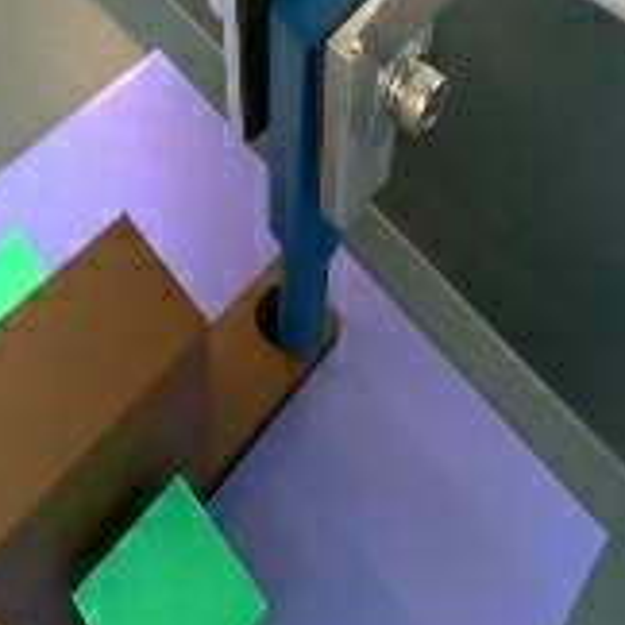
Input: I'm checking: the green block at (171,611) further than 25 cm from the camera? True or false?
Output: False
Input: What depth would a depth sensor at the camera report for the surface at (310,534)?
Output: 19.3 cm or so.
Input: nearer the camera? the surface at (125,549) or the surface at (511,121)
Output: The surface at (125,549), it seems.
